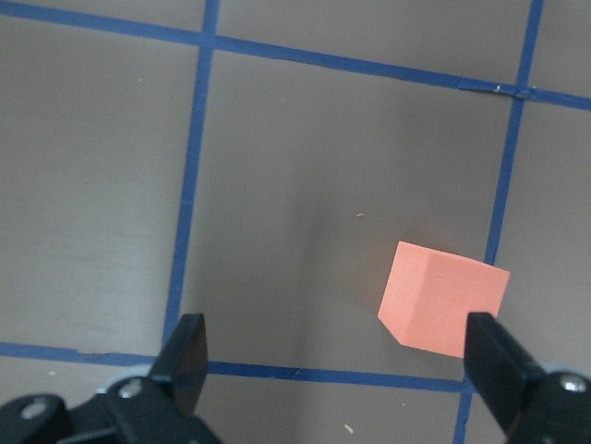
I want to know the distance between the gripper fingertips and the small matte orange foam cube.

It's 0.145 metres.

